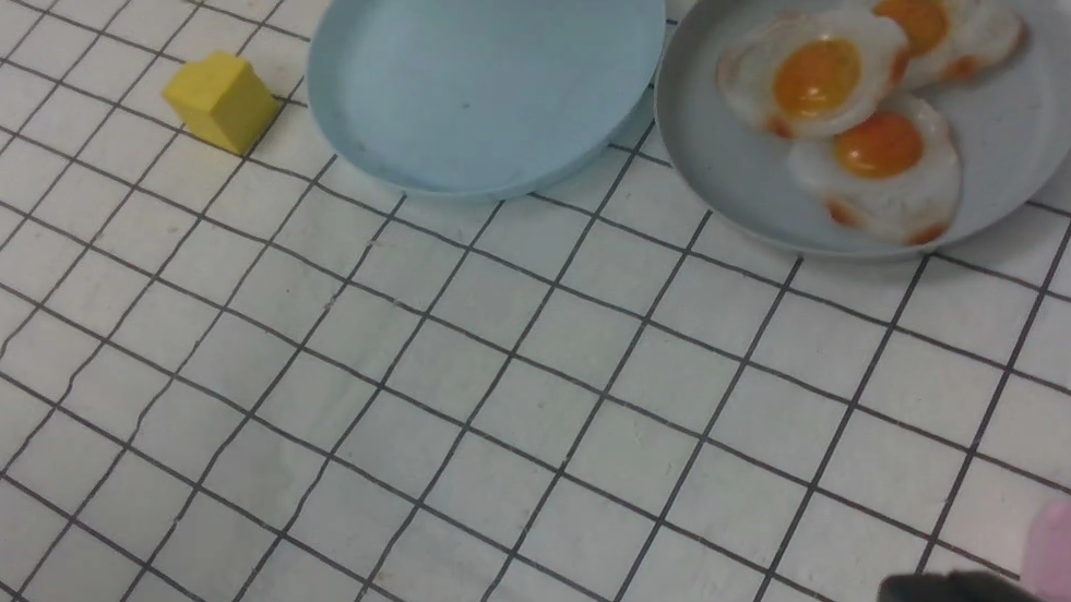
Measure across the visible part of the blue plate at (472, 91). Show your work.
True size ≈ 17.2 cm
Edge pixels: (310, 99), (639, 99)
Size in pixels = 639 − 310 = 329 px
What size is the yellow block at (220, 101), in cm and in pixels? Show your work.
True size ≈ 4.6 cm
Edge pixels: (191, 131), (252, 70)
Size in pixels = √((252 − 191)² + (131 − 70)²) = 86 px
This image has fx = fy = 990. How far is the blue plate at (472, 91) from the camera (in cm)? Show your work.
Distance from the camera = focal length × true size ÷ size in pixels = 990 × 17.2 ÷ 329 = 51.8 cm
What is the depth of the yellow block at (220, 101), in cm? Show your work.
Distance from the camera = focal length × true size ÷ size in pixels = 990 × 4.6 ÷ 86 = 53.0 cm
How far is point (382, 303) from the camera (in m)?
0.474
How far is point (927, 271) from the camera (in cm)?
42.8
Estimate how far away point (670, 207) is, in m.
0.466
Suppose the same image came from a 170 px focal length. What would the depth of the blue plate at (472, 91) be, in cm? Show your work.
Distance from the camera = focal length × true size ÷ size in pixels = 170 × 17.2 ÷ 329 = 8.9 cm
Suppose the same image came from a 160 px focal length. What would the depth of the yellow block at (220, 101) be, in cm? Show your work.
Distance from the camera = focal length × true size ÷ size in pixels = 160 × 4.6 ÷ 86 = 8.6 cm
